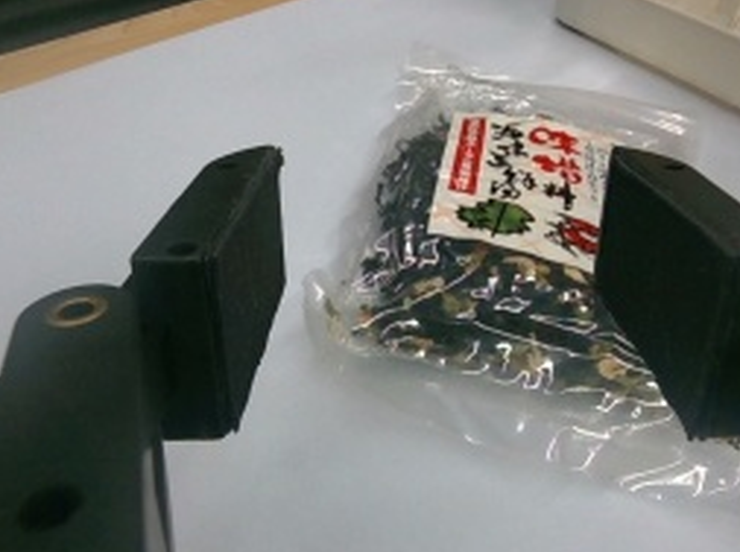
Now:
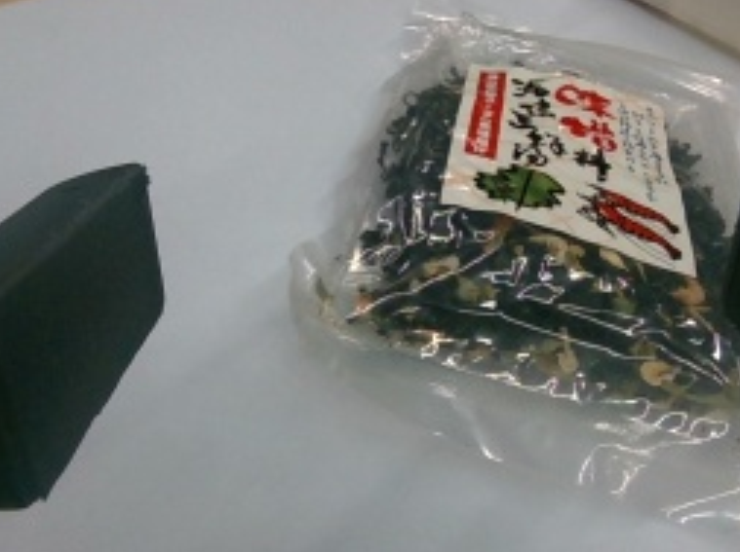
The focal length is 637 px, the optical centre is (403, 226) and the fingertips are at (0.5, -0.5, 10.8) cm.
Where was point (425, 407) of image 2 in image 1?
[419, 401]
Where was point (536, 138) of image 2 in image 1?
[511, 175]
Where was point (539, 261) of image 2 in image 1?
[511, 279]
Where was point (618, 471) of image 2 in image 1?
[581, 450]
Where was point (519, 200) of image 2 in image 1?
[494, 228]
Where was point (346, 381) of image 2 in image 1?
[353, 382]
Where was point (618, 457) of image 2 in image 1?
[578, 437]
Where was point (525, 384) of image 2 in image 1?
[498, 378]
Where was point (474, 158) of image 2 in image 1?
[457, 194]
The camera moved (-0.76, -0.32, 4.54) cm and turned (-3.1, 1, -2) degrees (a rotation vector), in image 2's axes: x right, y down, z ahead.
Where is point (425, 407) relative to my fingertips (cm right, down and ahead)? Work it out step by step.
Same point in image 1: (419, 401)
Lens distortion: small
With the camera's turn undone = (419, 401) rotated by (3.1, -1, 2) degrees = (402, 365)
Disparity in y = 365 - 407 = -42 px
Pixels from centre = 365 - 226 = 139 px
Depth = (focal length * move down - pixels from centre * move ahead) / disparity = (637 * (-0.32) - 139 * 4.54) / (-42) = (-203.84 - 631.06) / (-42) = -834.9 / (-42) = 19.9 cm
Right of the camera = (x - centre x) * depth / focal length = (425 - 403) * 19.9 / 637 = 0.7 cm
Down from the camera = (y - centre y) * depth / focal length = (407 - 226) * 19.9 / 637 = 5.7 cm
From the fingertips = (right, down, depth) - fingertips = (0.7, 5.7, 19.9) - (0.5, -0.5, 10.8) = (0.2, 6.2, 9.1) cm
Would closing now pinch that exact spot? no
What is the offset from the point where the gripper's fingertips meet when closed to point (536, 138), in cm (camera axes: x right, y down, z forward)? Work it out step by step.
Same point in image 1: (511, 175)
Lens distortion: small
With the camera's turn undone = (511, 175) rotated by (3.1, -1, 2) degrees = (502, 144)
Disparity in x = 502 - 536 = -34 px
Pixels from centre = 502 - 403 = 99 px
Depth = (focal length * move right - pixels from centre * move ahead) / disparity = (637 * (-0.76) - 99 * 4.54) / (-34) = (-484.12 - 449.46) / (-34) = -933.58 / (-34) = 27.5 cm
Right of the camera = (x - centre x) * depth / focal length = (536 - 403) * 27.5 / 637 = 5.7 cm
Down from the camera = (y - centre y) * depth / focal length = (138 - 226) * 27.5 / 637 = -3.8 cm
From the fingertips = (right, down, depth) - fingertips = (5.7, -3.8, 27.5) - (0.5, -0.5, 10.8) = (5.2, -3.3, 16.7) cm
Would closing now pinch that exact spot? no
